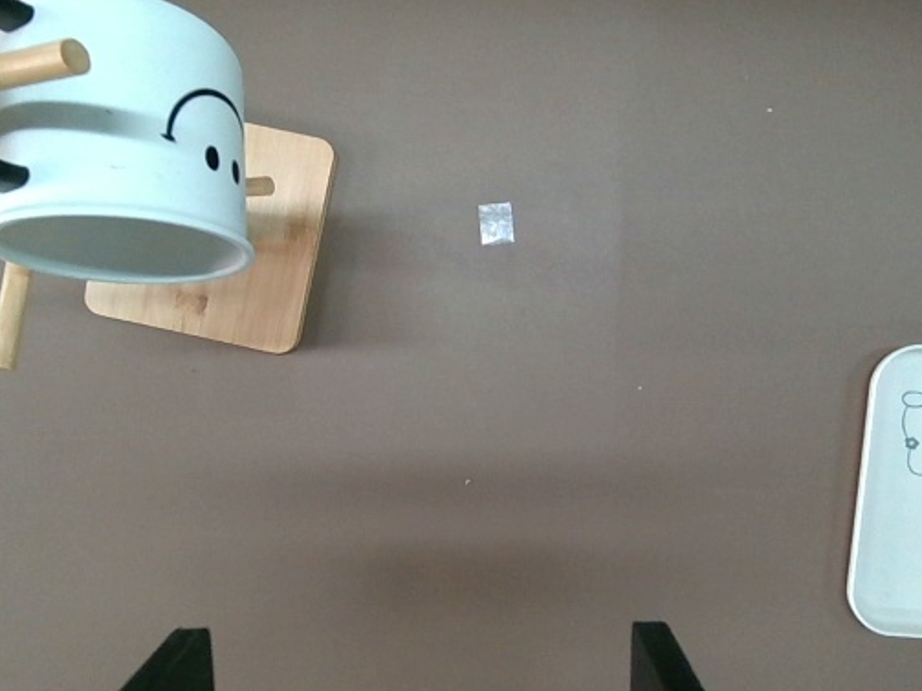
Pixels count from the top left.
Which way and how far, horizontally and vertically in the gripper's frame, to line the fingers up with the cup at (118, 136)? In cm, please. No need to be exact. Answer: Move 11 cm left and 13 cm up.
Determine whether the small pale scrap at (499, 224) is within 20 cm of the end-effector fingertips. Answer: No.
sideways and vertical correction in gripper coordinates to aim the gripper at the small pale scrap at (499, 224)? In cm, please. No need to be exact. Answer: Go 3 cm right and 14 cm up.
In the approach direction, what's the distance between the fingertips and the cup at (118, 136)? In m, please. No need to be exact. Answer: 0.09 m ahead.
